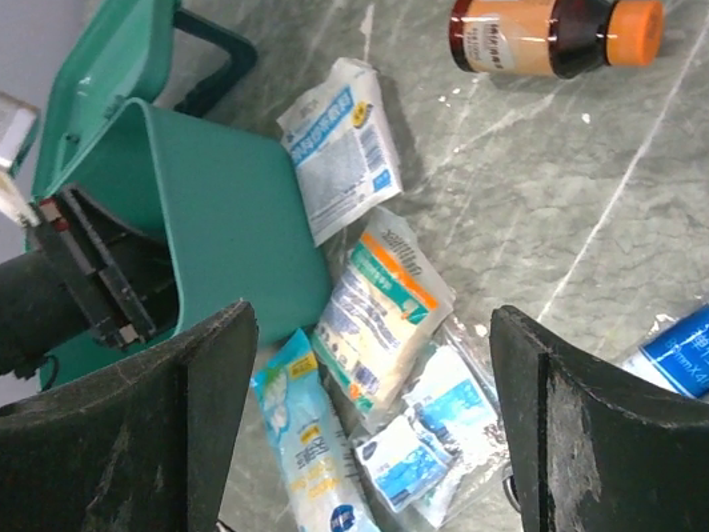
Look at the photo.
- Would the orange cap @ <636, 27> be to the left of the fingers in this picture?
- No
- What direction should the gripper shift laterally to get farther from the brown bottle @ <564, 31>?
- Left
